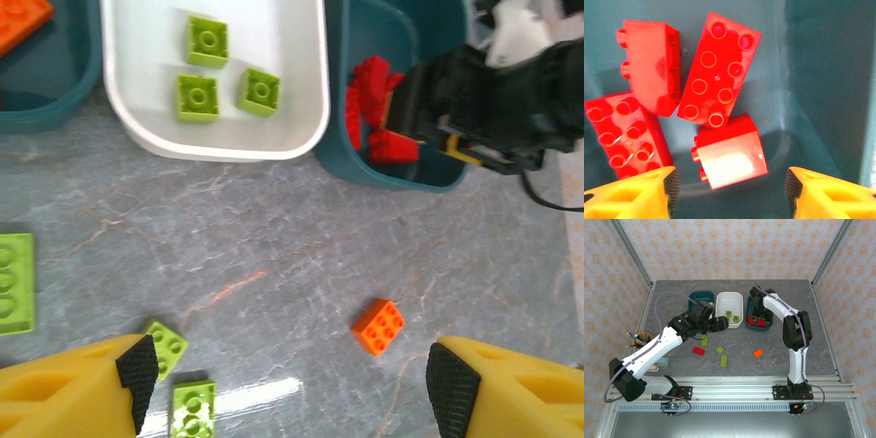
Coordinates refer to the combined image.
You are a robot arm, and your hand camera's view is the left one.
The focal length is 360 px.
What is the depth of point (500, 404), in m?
0.064
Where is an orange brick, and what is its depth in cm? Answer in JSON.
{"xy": [380, 325], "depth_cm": 35.1}
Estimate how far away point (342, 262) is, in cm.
36.2
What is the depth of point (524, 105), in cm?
22.0
